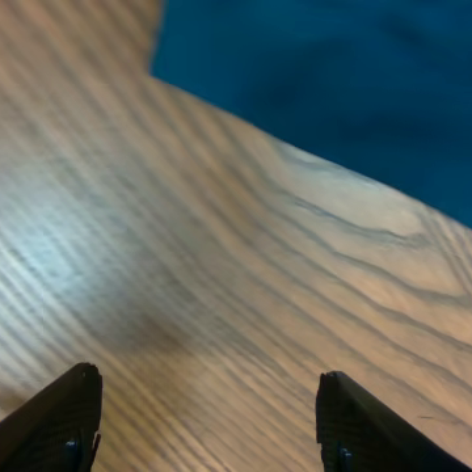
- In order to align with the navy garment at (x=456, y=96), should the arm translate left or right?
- right
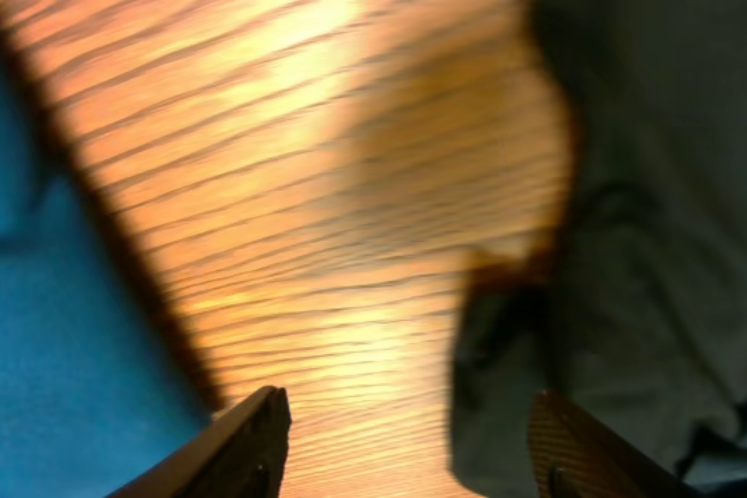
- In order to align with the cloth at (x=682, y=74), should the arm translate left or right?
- right
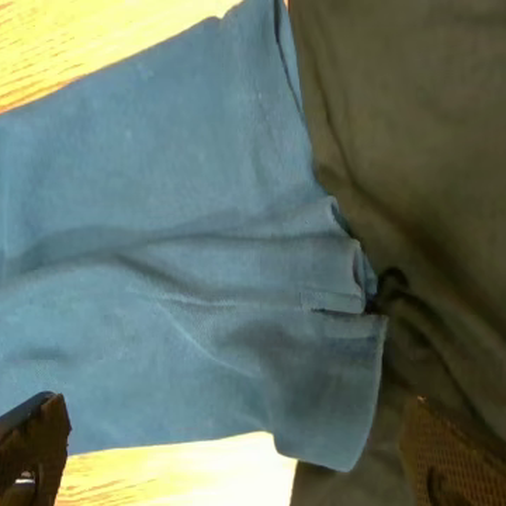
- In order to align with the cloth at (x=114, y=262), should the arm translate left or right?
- left
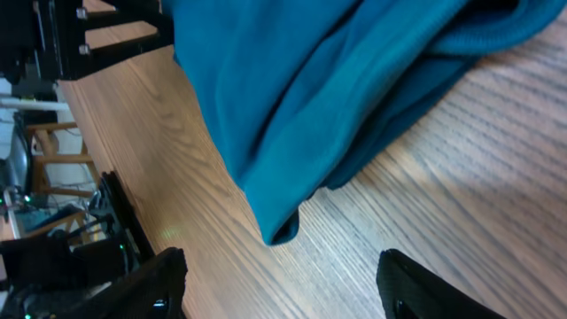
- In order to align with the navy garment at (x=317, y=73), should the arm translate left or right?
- right
